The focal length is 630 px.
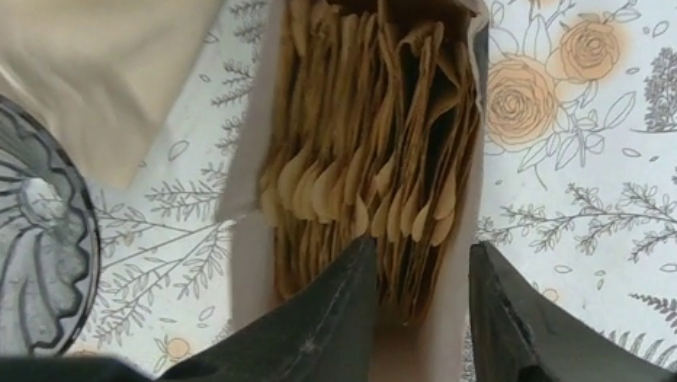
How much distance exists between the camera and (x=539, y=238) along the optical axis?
0.282m

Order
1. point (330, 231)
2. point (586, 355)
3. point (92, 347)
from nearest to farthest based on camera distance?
point (586, 355) < point (330, 231) < point (92, 347)

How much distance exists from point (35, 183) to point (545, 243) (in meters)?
0.229

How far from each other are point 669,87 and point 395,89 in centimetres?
17.6

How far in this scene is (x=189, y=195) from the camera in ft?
0.955

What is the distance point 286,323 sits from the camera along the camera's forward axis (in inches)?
3.75

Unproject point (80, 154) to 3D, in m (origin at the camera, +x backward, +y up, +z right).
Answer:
(-0.271, 0.015, -0.103)

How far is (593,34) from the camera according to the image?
0.869 feet

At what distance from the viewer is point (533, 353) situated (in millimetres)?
77

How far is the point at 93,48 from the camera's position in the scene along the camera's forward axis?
0.246 meters

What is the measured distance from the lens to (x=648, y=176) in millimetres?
274

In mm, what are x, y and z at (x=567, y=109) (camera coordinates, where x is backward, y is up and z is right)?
(-271, 37, 103)

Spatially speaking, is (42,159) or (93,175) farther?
(93,175)

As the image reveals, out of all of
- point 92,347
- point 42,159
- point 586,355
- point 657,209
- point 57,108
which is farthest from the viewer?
point 92,347

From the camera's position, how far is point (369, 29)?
154 mm

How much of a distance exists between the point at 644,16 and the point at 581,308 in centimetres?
13.7

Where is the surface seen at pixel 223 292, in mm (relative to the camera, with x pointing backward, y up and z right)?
(-298, -46, -51)

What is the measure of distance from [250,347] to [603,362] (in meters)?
0.045

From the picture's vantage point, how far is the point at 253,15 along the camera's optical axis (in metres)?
0.275

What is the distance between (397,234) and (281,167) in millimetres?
35

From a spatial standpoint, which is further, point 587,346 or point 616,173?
point 616,173

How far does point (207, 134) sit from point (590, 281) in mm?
188

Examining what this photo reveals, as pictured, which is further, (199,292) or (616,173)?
(199,292)
